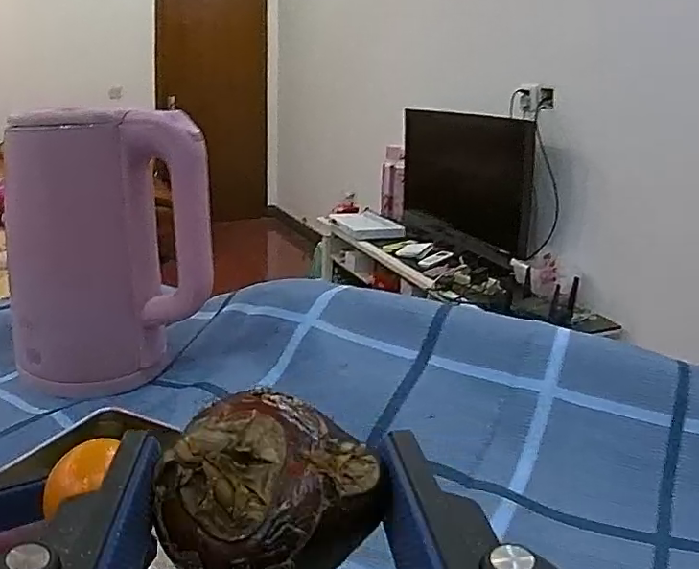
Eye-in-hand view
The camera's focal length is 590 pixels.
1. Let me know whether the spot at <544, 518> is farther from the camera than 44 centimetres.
nope
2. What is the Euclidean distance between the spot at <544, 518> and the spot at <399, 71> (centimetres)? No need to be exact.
264 centimetres
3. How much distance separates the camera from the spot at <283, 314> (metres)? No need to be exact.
0.52 metres
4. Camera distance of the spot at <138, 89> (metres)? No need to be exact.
4.07 metres
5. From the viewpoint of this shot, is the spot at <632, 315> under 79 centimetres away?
nope
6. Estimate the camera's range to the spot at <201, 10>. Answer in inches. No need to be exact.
160 inches
